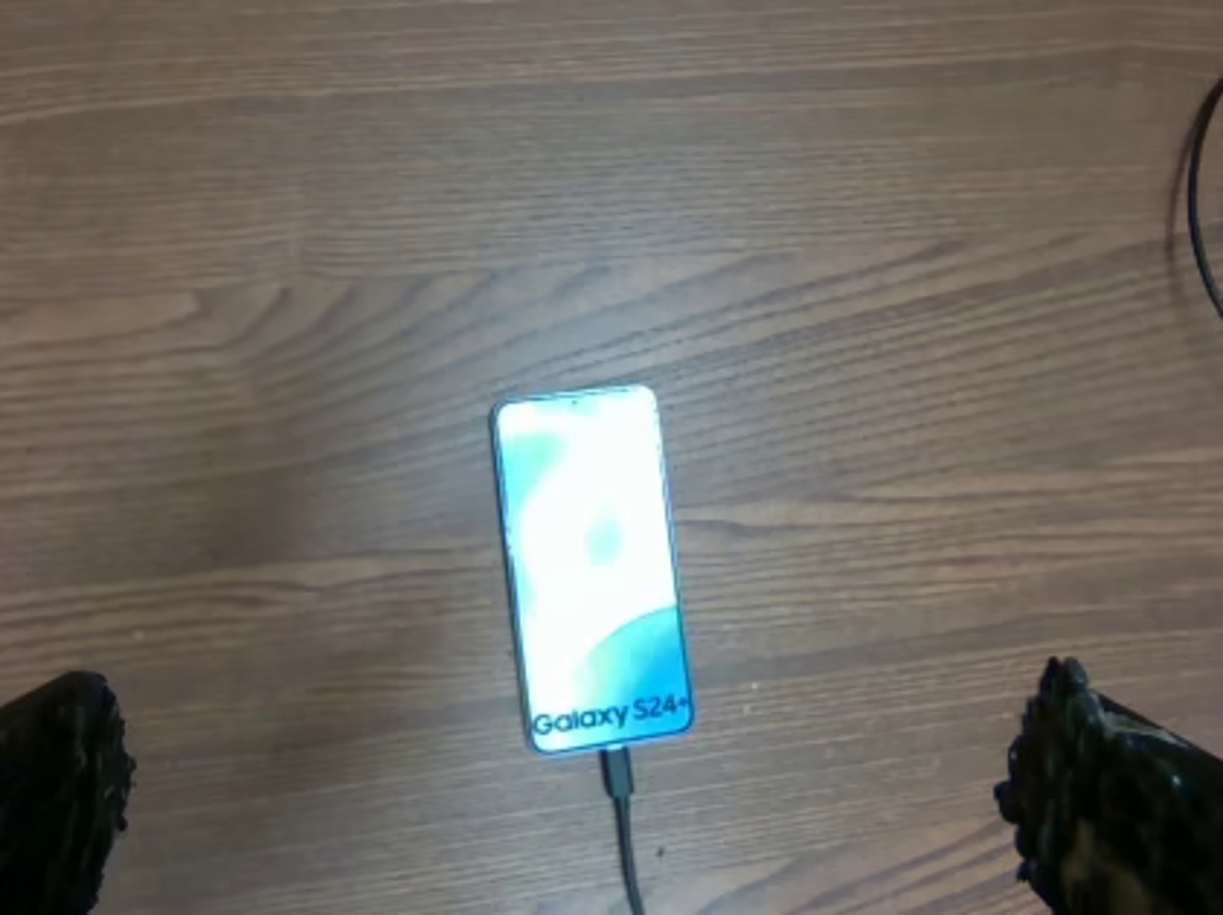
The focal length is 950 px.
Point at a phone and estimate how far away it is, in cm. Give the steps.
Pixel: (588, 527)
Edge pixels: (571, 392), (612, 744)
Size in the image = sqrt((612 - 571)^2 + (744 - 392)^2) = 354 px
Physical size ≈ 15.8 cm
Depth = focal length * physical size / size in the image = 950 * 15.8 / 354 = 42.4 cm
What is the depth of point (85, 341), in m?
0.410
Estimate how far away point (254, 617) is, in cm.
40.8
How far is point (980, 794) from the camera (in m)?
0.451
